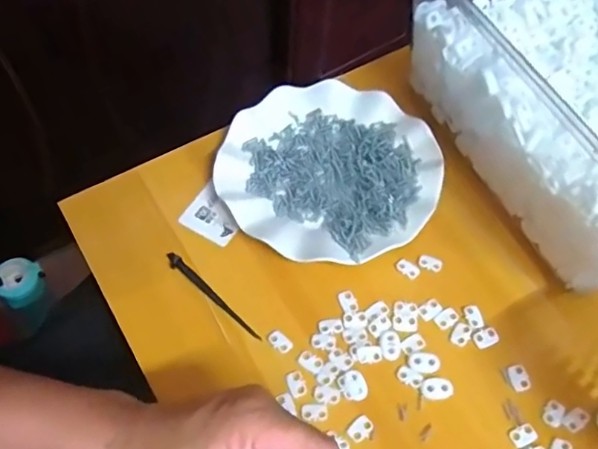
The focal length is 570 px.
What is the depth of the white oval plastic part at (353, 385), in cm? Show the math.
Edge pixels: (353, 369), (353, 401)
Real size parallel to the image plane ≈ 2.3 cm
Size in pixels = 401 - 369 = 32 px
Distance from the camera = focal length × real size / size in pixels = 570 × 2.3 / 32 = 41.0 cm
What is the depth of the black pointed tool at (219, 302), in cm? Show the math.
Edge pixels: (170, 252), (259, 340)
Real size parallel to the image plane ≈ 10.0 cm
Size in pixels = √((259 - 170)² + (340 - 252)²) = 125 px
Distance from the camera = focal length × real size / size in pixels = 570 × 10.0 / 125 = 45.6 cm
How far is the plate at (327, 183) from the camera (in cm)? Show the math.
Edge pixels: (211, 173), (443, 173)
Real size parallel to the image plane ≈ 19.9 cm
Size in pixels = 443 - 211 = 232 px
Distance from the camera = focal length × real size / size in pixels = 570 × 19.9 / 232 = 48.9 cm
